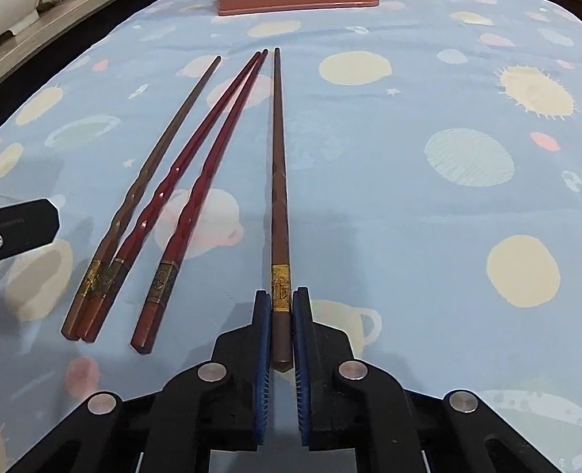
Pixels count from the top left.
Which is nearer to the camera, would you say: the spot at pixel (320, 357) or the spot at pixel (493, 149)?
the spot at pixel (320, 357)
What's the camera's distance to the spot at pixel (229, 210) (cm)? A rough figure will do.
16 centimeters
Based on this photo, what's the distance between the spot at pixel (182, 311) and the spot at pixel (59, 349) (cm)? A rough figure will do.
6 centimeters
